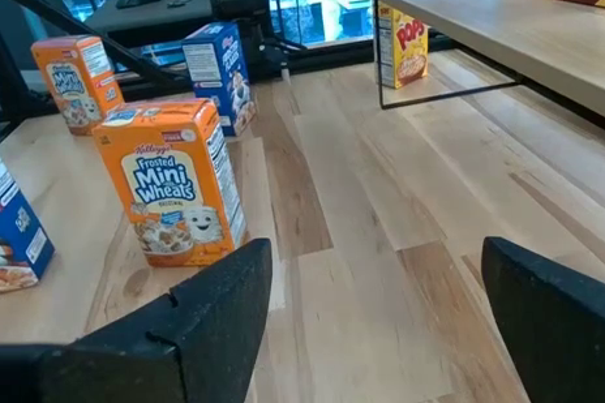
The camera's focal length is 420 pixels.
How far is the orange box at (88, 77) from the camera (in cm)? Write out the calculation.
Actual size ≈ 8.4 cm
Endpoints: (51, 92), (111, 68)
Size in pixels = sqrt((111 - 51)^2 + (92 - 68)^2) = 65 px
Depth = focal length * actual size / size in pixels = 420 * 8.4 / 65 = 54.3 cm
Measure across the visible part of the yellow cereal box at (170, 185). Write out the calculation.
Actual size ≈ 12.7 cm
Endpoints: (150, 103), (191, 265)
Size in pixels = sqrt((191 - 150)^2 + (265 - 103)^2) = 167 px
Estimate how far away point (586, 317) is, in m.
0.066
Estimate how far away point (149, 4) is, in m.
1.123
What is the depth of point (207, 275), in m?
0.083
